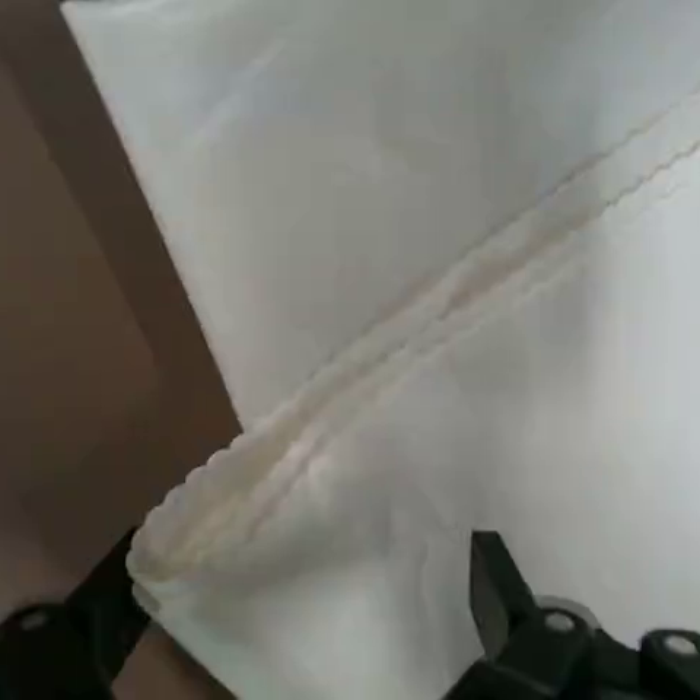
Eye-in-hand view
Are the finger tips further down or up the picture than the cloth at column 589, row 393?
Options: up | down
down

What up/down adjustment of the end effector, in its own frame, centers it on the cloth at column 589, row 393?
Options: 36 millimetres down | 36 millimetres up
36 millimetres up

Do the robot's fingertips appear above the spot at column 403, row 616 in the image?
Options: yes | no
yes

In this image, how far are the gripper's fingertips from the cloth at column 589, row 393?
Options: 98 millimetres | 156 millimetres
98 millimetres

